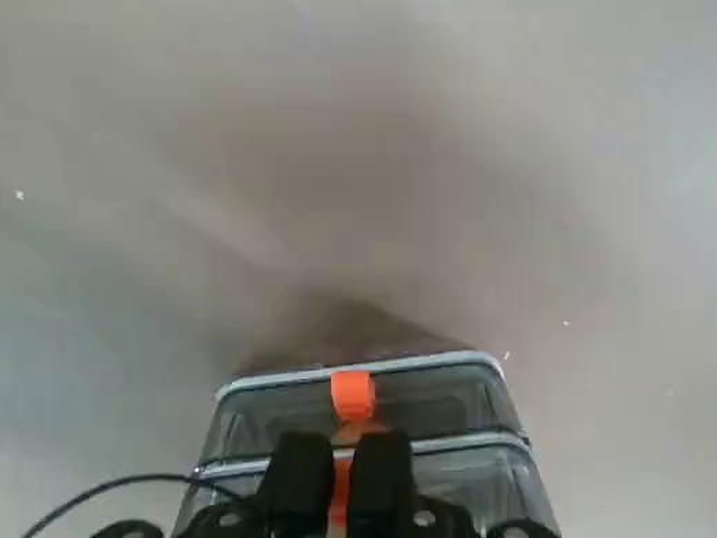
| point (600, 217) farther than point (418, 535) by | 10.8 cm |
